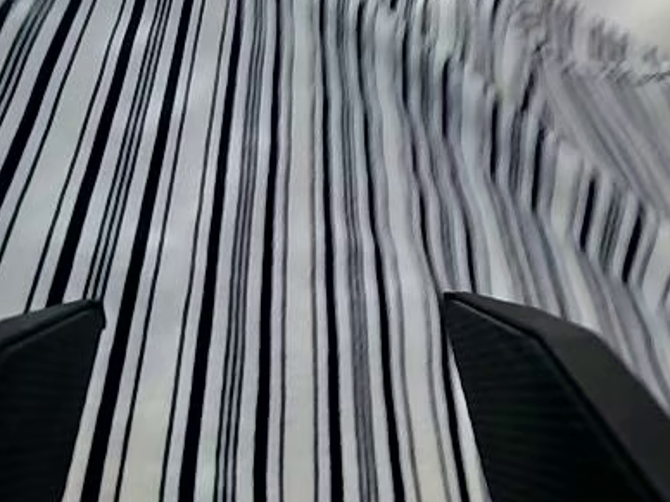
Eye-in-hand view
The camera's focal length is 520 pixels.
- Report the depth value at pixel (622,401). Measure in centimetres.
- 6.3 cm
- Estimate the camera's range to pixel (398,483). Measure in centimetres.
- 15.1 cm
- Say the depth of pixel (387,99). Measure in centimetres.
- 23.6 cm
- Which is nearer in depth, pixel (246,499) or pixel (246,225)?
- Pixel (246,499)
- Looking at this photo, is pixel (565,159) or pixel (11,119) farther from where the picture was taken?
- Pixel (565,159)
